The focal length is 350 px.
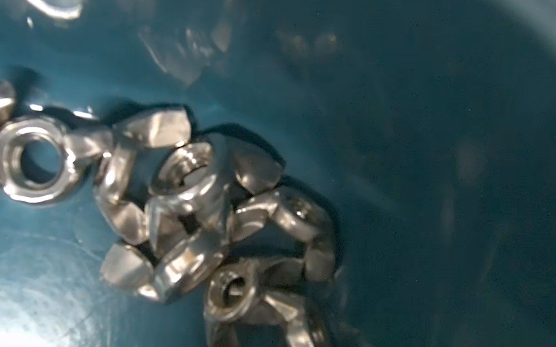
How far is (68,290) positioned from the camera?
7.9 cm

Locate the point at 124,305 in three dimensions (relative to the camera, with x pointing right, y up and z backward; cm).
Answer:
(-4.1, -3.3, -8.3)

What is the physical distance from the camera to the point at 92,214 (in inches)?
3.18

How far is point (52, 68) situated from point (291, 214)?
6.5 cm

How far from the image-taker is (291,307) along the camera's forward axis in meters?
0.088

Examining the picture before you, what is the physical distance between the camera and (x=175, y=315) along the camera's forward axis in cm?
8.7

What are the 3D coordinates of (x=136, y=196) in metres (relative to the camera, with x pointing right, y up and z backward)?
(-0.035, -0.005, -0.080)

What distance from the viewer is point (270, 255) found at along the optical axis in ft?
0.297

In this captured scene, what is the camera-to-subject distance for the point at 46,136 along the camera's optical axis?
2.84 inches

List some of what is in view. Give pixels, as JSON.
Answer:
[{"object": "storage box", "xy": [474, 169]}]

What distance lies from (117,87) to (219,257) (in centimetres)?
4.5

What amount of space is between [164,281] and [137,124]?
1.38 inches

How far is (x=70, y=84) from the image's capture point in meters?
0.077

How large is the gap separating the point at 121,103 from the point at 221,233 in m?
0.038

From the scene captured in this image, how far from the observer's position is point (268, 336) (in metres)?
0.093
